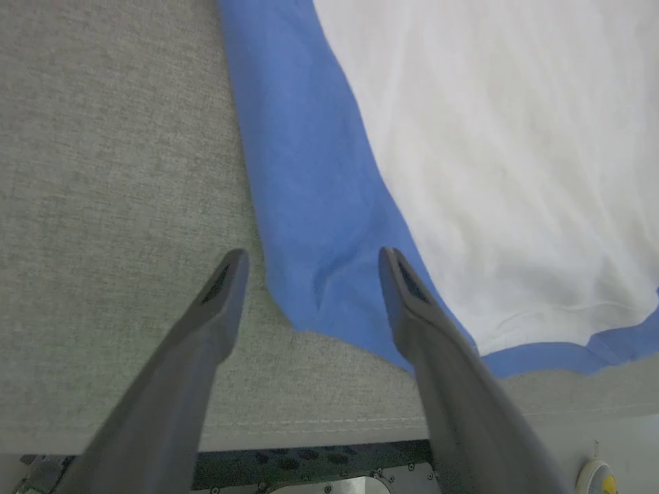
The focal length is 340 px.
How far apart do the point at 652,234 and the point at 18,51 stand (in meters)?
0.37

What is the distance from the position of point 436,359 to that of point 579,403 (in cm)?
23.8

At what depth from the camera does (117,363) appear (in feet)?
0.38

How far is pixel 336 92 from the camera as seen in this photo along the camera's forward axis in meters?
0.14

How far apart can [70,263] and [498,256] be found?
0.20 m

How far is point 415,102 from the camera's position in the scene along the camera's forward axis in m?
0.17

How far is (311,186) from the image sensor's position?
0.449 ft

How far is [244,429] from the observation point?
141 millimetres

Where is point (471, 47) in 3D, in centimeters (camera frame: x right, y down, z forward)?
(7.6, -10.7, 18.1)

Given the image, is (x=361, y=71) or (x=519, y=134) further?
(x=519, y=134)

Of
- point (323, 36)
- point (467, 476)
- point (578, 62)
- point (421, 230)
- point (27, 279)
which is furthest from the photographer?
point (578, 62)

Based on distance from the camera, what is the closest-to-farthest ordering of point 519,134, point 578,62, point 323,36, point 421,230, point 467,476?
1. point 467,476
2. point 323,36
3. point 421,230
4. point 519,134
5. point 578,62

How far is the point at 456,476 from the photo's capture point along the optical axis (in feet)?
0.23

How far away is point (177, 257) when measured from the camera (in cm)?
12.5

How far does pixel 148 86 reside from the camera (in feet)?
0.39

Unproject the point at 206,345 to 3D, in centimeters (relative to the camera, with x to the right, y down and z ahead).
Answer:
(-2.9, 2.3, 7.8)

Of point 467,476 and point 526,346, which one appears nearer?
point 467,476

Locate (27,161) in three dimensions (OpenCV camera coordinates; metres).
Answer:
(-0.104, -0.029, 0.104)

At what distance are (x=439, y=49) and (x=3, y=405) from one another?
0.780 ft

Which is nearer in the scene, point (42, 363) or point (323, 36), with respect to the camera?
point (42, 363)

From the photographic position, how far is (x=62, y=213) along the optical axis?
0.357 ft

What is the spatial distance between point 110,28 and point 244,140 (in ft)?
0.21

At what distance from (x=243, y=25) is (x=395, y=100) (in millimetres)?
77
